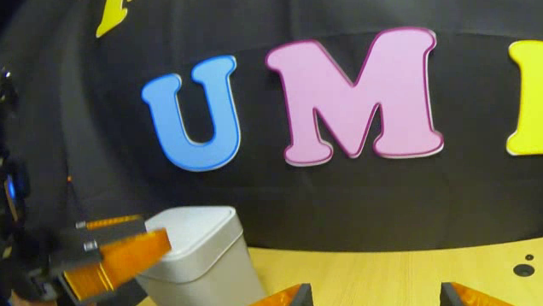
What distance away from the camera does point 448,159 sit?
0.512 meters

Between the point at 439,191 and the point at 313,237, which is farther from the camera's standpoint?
the point at 313,237

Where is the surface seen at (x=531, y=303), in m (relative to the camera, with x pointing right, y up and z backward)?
(0.501, -0.362, -0.286)

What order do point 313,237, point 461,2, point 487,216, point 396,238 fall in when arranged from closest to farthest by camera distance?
point 461,2
point 487,216
point 396,238
point 313,237

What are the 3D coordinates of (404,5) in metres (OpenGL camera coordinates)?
(0.258, 0.388, -0.482)

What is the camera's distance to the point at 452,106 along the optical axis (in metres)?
0.484

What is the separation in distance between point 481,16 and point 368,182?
1.753ft

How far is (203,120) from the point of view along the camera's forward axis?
0.724 meters

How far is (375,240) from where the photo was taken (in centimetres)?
65.5

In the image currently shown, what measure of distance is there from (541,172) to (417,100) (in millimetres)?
385

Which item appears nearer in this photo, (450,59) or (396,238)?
(450,59)

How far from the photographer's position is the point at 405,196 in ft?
1.894

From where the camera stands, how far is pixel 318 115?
601 millimetres

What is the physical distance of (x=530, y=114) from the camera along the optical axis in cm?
40.4

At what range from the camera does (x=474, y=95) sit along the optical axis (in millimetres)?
458

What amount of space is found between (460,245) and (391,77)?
0.531m

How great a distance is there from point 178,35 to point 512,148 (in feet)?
3.038

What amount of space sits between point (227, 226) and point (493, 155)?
600 mm

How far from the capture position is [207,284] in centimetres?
41.1

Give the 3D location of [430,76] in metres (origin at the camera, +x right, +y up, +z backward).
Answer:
(0.324, 0.196, -0.492)

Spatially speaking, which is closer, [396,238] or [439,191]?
[439,191]

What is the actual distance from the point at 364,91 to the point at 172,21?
1.932ft

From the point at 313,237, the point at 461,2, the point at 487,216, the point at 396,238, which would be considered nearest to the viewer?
the point at 461,2
